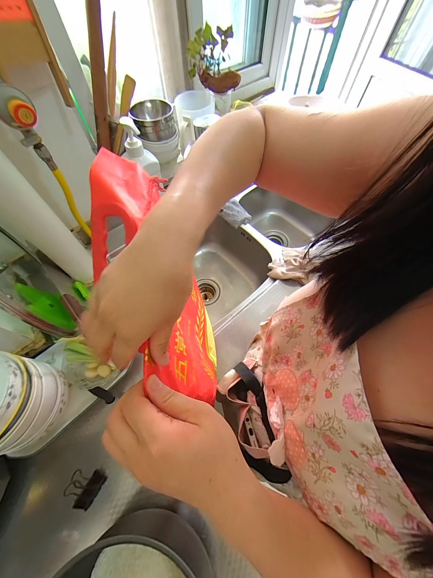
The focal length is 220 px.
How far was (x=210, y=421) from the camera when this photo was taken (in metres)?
0.180

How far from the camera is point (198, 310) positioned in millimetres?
388

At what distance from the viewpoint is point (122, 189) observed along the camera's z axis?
0.229 metres

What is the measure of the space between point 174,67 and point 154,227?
81.4 cm

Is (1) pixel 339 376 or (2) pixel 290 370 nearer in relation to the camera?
(1) pixel 339 376

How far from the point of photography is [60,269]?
1.819 ft

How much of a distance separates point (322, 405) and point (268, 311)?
38.0cm

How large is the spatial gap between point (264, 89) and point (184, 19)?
563 millimetres

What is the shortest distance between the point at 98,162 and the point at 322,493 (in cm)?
39.4

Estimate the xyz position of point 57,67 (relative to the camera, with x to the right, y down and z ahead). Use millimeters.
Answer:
(-279, -387, 377)

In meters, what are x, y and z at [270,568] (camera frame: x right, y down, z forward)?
(0.041, 0.212, 0.163)

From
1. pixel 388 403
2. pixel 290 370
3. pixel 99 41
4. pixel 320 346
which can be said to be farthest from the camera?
pixel 99 41

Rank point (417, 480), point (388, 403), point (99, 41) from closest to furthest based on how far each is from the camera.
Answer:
point (417, 480), point (388, 403), point (99, 41)

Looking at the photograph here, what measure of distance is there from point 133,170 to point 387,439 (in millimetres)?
352

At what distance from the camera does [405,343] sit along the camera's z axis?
0.534ft

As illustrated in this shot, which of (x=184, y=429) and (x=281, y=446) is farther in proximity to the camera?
(x=281, y=446)

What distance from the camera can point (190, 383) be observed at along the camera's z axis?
0.281 meters

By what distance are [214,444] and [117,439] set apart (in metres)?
0.077

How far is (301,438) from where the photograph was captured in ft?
0.721

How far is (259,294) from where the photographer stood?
60.0 centimetres

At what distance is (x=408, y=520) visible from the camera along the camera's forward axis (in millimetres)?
151

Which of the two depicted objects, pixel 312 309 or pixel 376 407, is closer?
pixel 376 407

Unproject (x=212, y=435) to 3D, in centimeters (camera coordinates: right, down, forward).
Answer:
(-0.4, 11.8, 17.3)
